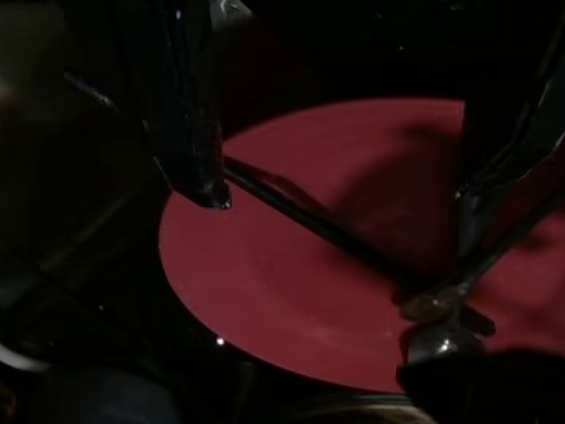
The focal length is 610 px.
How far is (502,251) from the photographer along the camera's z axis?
0.827ft

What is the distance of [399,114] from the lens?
8.18 inches

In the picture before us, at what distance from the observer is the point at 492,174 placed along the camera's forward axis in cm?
9.8

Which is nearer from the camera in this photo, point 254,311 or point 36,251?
point 254,311

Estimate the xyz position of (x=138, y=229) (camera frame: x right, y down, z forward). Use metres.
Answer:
(-0.081, 0.010, 0.342)

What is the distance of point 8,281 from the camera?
431mm

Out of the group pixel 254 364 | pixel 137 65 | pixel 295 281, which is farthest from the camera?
pixel 254 364

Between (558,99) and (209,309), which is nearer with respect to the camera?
(558,99)

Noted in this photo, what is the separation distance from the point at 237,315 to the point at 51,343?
0.571 feet

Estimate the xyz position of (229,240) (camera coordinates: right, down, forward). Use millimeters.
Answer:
(-26, 14, 287)

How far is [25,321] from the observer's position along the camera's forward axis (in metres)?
0.421

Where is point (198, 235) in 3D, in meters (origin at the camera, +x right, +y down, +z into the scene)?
(-0.039, 0.011, 0.278)

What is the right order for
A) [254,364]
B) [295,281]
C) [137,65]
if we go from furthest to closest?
1. [254,364]
2. [295,281]
3. [137,65]

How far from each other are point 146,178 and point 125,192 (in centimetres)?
1.9

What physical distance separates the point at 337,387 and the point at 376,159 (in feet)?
0.644

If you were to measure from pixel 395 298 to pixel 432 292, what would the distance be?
28mm

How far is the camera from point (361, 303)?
31.8 centimetres

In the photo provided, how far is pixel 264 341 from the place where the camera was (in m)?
0.340

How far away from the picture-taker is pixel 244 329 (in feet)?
1.090

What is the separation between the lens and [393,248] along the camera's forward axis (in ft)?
0.922

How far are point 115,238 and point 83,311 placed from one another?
57 mm

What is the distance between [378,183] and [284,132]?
0.172 feet

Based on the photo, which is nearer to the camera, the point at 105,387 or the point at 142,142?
the point at 142,142
